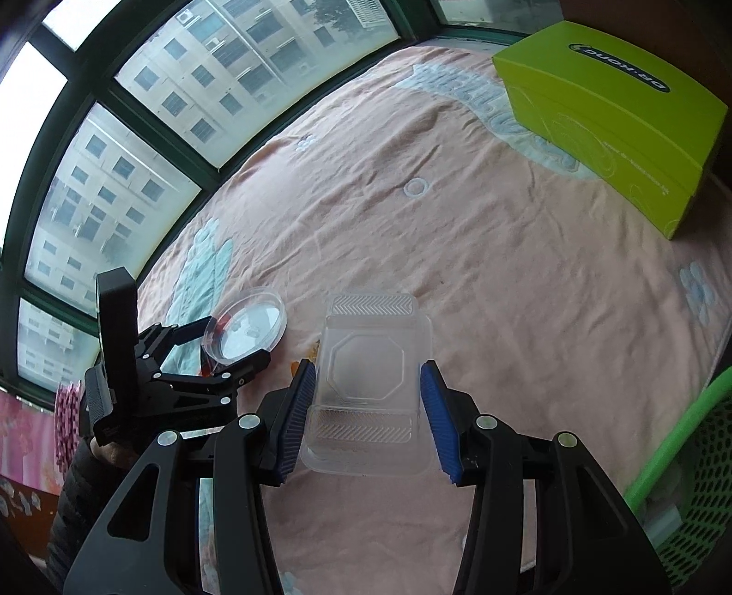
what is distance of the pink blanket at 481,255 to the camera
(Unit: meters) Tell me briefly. In this image, the depth of the pink blanket at 481,255 is roughly 0.203 m.
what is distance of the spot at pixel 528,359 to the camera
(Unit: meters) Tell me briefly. In this image, the depth of the spot at pixel 528,359 is roughly 0.157 m.
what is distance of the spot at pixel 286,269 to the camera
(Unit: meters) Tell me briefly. In this image, the depth of the spot at pixel 286,269 is roughly 0.304 m.
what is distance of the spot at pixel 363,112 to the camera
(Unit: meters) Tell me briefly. In this image, the depth of the spot at pixel 363,112 is roughly 0.384 m.
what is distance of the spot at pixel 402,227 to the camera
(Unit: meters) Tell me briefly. In this image, the depth of the spot at pixel 402,227 is roughly 0.251 m.
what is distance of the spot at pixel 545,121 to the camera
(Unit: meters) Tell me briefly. In this image, the depth of the spot at pixel 545,121 is roughly 0.188 m.
